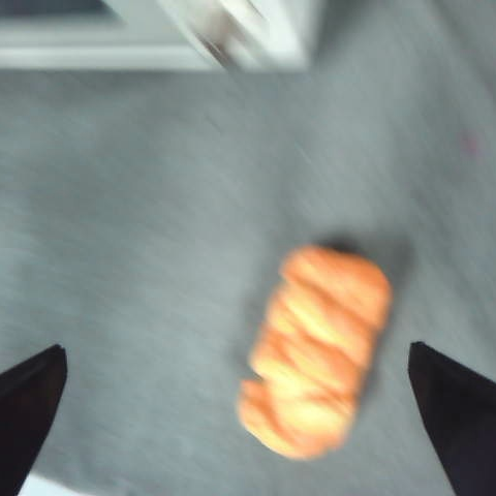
### Is the gripper currently to the right of the lumpy orange-tan bread bun, so that it must move left?
No

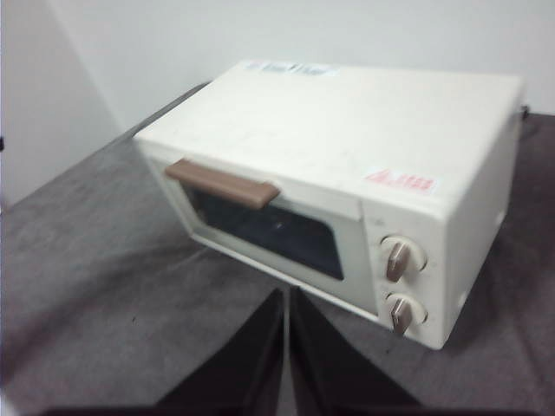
### Is the gripper currently to the right of the handle, so that it must move left?
Yes

